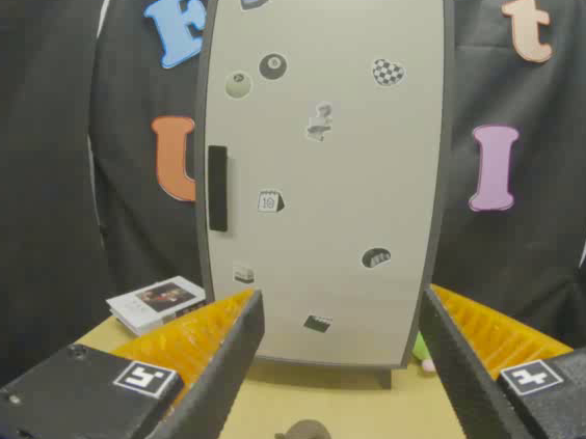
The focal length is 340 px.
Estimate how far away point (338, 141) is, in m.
0.494
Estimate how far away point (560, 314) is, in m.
1.021
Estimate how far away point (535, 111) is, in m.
0.967
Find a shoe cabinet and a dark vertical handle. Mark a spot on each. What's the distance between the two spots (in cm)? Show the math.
Shoe cabinet: at (324, 159), depth ≈ 49.9 cm
Dark vertical handle: at (217, 188), depth ≈ 51.3 cm
Gap in the image plane ≈ 17.7 cm
Depth gap = 51.3 − 49.9 = 1.4 cm
Straight-line distance = √(gap in the image plane² + depth gap²) = √(17.7² + 1.4²) = 17.8 cm
